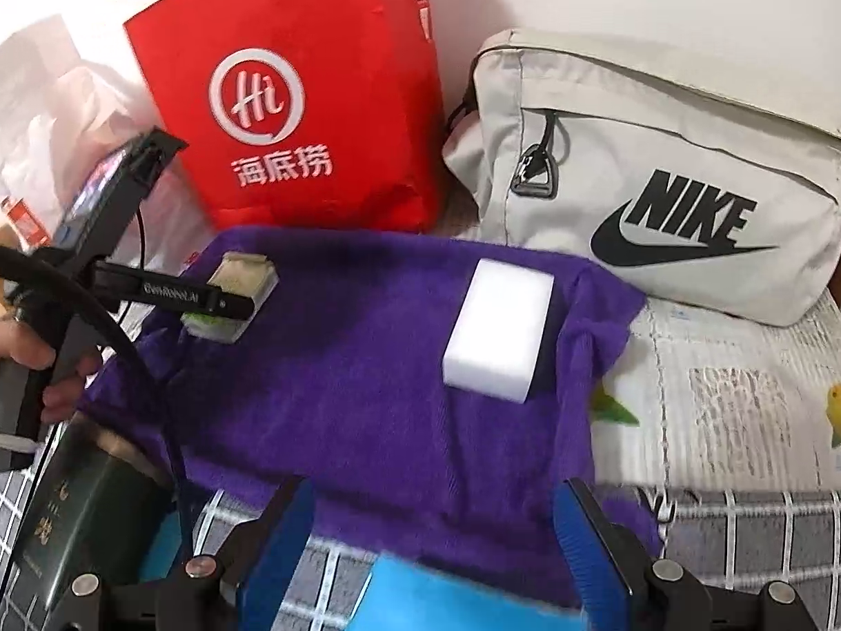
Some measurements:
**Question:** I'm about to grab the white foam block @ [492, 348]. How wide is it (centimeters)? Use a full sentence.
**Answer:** The real width of the white foam block @ [492, 348] is roughly 4.9 cm.

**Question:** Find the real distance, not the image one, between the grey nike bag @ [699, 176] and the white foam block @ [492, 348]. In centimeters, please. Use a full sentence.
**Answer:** The actual distance between the grey nike bag @ [699, 176] and the white foam block @ [492, 348] is close to 18.2 cm.

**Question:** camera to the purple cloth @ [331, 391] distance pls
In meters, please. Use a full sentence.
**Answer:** The purple cloth @ [331, 391] appears at a camera distance of 0.266 m.

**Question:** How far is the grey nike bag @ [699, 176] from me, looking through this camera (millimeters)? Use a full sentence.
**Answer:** The range from the camera to the grey nike bag @ [699, 176] is 215 mm.

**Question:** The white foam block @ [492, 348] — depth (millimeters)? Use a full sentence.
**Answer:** Along the camera's viewing axis, the white foam block @ [492, 348] is 233 mm out.

